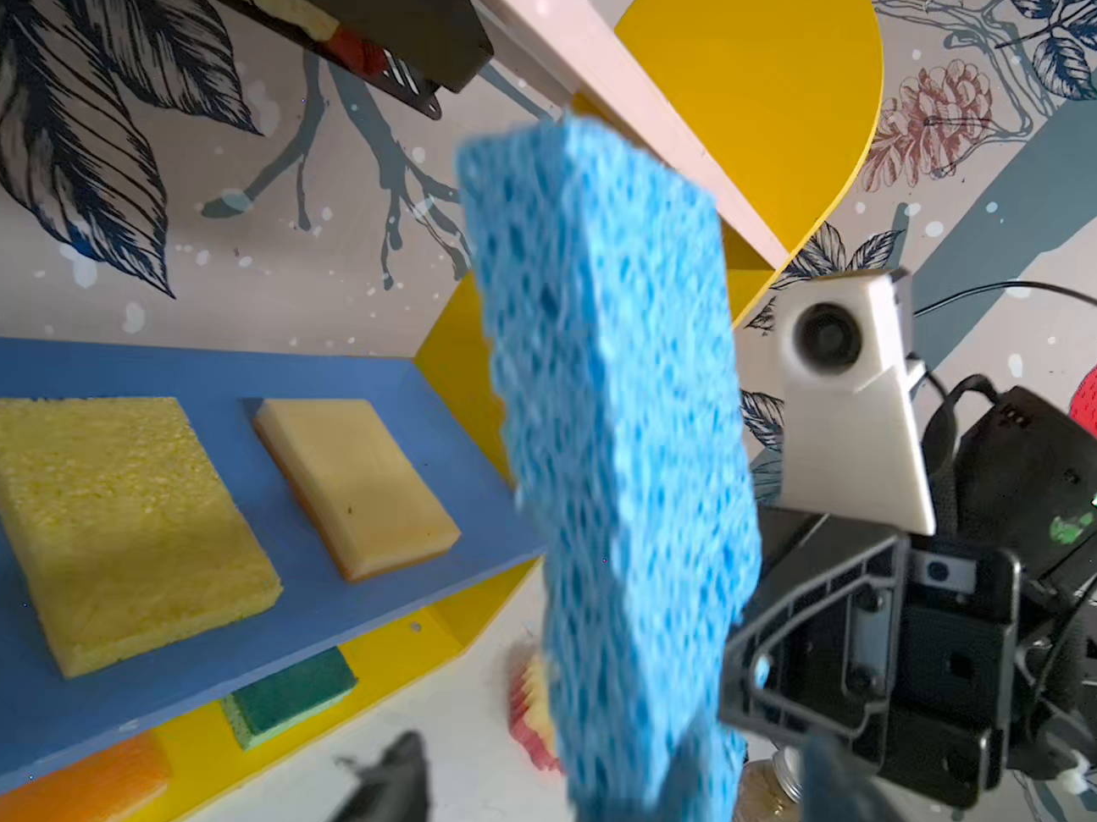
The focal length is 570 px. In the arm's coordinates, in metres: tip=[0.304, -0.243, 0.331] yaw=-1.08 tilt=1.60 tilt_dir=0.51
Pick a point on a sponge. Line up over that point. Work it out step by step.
Sponge: pixel (618, 460)
Where the gripper would land: (606, 756)
Error right in the picture ≈ -0.028 m, after correcting for the viewing angle (in raw pixels, the point is right of the landing spot)
Error up in the picture ≈ -0.001 m
Picture right, in the arm's axes = (cos(yaw), sin(yaw)) = (cos(-1.08), sin(-1.08)) = (0.471, -0.882)
Picture up, in the arm's axes = (-sin(yaw), cos(yaw)) = (0.882, 0.471)
Move = error right * picture right + error up * picture up = -0.028 * (0.471, -0.882) + (-0.001) * (0.882, 0.471) = (-0.014, 0.024) m
Goal = tip + move = (0.304, -0.243) + (-0.014, 0.024) = (0.290, -0.219) m
Distance to move = sqrt((-0.014)^2 + 0.024^2) = 0.028 m
Lined up before moving (within 0.02 m)? 0.028 >= 0.02, so no
